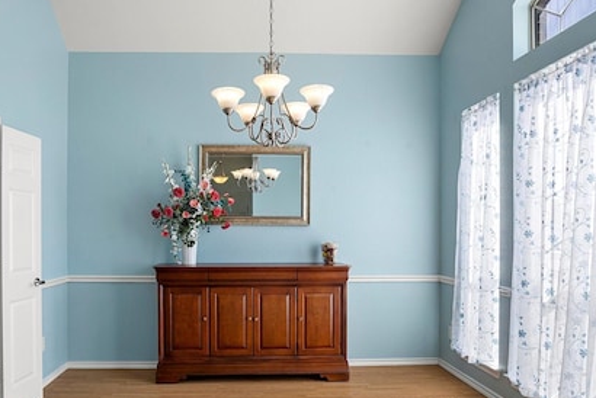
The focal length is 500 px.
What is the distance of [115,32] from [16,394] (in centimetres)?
330

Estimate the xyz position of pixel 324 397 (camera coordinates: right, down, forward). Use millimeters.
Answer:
(213, 1606, 3944)

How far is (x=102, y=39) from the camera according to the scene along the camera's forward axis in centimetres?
476

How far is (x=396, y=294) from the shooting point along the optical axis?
16.7 ft

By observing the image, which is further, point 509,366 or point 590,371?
point 509,366

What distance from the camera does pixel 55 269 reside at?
4.34m

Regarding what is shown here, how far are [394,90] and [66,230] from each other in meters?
3.52

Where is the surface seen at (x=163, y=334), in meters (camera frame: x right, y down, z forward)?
(-1.19, 1.20, 4.23)

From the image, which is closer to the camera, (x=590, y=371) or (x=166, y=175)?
(x=590, y=371)

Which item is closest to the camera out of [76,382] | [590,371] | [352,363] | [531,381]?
[590,371]

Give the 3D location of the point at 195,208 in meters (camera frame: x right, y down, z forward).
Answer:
(-0.94, 0.09, 4.49)

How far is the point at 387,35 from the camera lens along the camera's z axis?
16.6ft

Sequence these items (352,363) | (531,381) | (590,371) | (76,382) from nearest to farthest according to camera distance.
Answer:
(590,371) → (531,381) → (76,382) → (352,363)

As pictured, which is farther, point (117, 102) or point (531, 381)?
point (117, 102)

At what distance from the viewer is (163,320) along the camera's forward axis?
4.25 meters

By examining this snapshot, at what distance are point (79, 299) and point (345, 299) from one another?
256 centimetres

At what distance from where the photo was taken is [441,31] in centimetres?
506

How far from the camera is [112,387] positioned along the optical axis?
4.05 metres

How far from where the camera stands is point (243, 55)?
4.98 metres

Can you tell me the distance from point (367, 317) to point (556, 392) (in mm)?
2121

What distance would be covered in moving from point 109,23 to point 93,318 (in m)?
2.81

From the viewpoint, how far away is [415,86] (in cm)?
522

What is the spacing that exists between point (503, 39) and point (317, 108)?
1.96m
